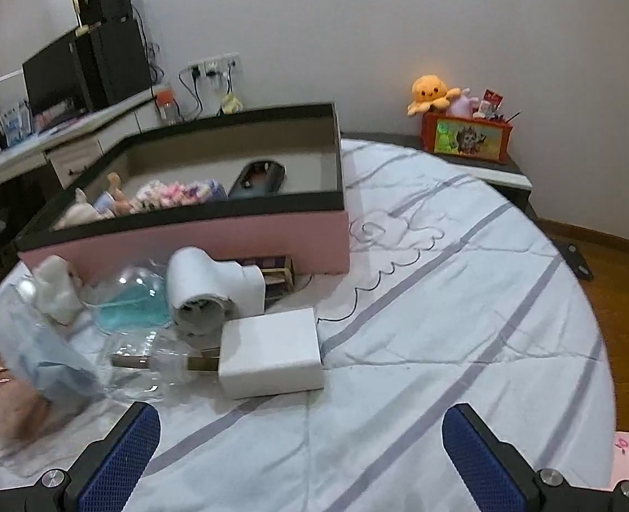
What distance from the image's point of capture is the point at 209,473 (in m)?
0.12

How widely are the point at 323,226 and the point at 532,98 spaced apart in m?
1.44

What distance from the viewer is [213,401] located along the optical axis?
15.5 centimetres

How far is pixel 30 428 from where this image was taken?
13.3 centimetres

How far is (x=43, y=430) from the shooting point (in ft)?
0.44

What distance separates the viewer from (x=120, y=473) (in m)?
0.07

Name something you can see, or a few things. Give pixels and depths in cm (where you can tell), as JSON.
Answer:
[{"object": "white cylinder", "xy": [207, 286], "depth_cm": 15.9}, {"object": "nightstand", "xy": [498, 168], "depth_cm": 108.6}, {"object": "white box", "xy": [270, 354], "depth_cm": 15.4}, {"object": "tin", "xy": [9, 396]}]

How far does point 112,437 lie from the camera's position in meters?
0.07

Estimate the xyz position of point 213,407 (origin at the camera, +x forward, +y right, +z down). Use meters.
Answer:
(0.152, -0.051, 0.074)

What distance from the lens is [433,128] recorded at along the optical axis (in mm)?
1110

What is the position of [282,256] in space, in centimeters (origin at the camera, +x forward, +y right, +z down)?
(21.6, -2.1, 0.0)

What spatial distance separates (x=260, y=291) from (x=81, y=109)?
1651mm

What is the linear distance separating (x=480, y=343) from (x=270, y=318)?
0.12 m

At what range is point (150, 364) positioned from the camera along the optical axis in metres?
0.16

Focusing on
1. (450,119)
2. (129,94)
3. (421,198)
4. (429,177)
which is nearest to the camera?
(421,198)

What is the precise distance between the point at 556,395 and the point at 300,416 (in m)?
0.14

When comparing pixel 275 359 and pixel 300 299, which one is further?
pixel 300 299

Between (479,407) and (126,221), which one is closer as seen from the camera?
(479,407)
